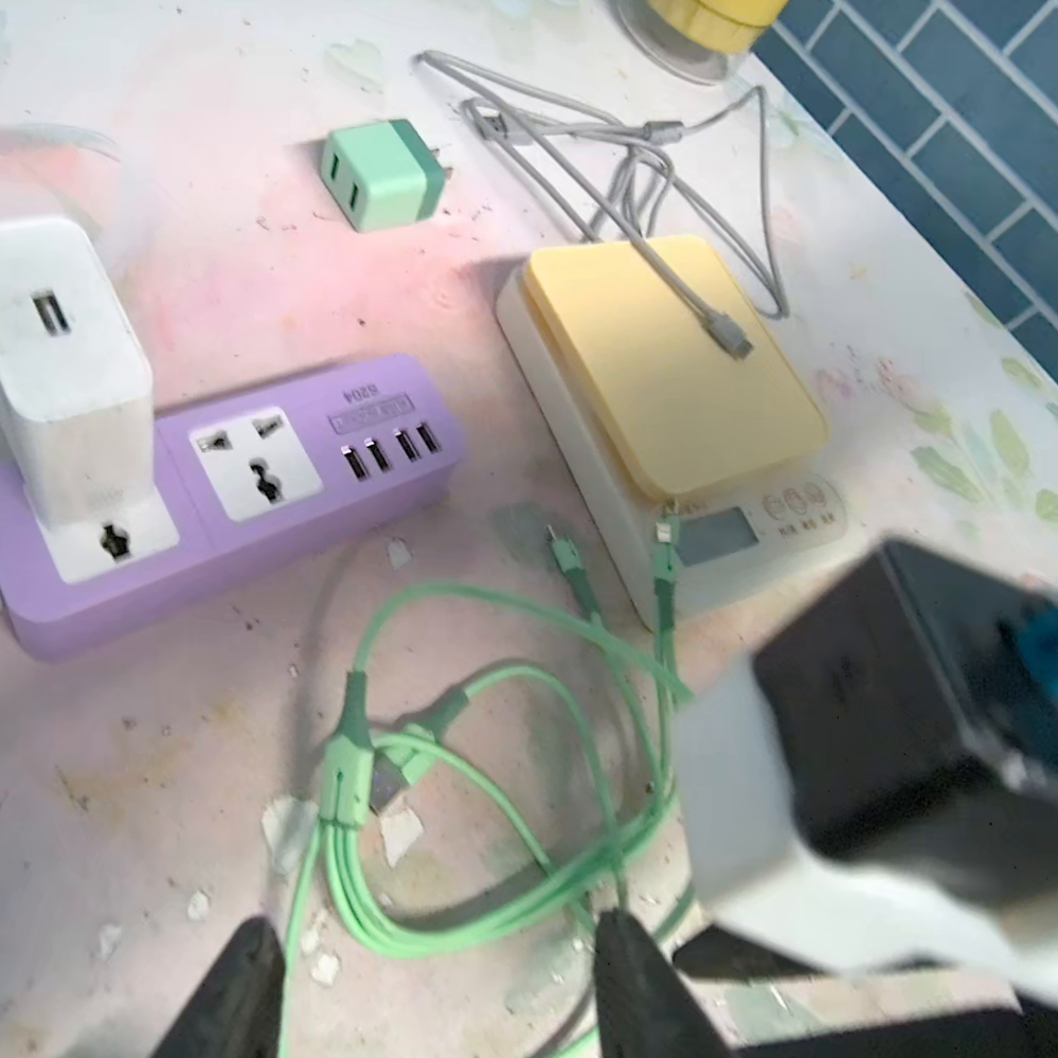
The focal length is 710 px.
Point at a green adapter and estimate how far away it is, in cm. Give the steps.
Position in the image: (378, 167)
Edge pixels: (326, 186), (439, 164)
Apparent size = √((439 - 326)² + (186 - 164)²) = 115 px
Actual size ≈ 5.4 cm
Distance from the camera = focal length · actual size / apparent size = 710 · 5.4 / 115 = 33.3 cm
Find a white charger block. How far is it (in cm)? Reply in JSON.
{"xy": [68, 361], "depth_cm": 16.7}
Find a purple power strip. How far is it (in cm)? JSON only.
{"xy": [350, 406], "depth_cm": 25.6}
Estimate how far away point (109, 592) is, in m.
0.199
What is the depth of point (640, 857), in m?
0.252
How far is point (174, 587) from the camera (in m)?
0.216
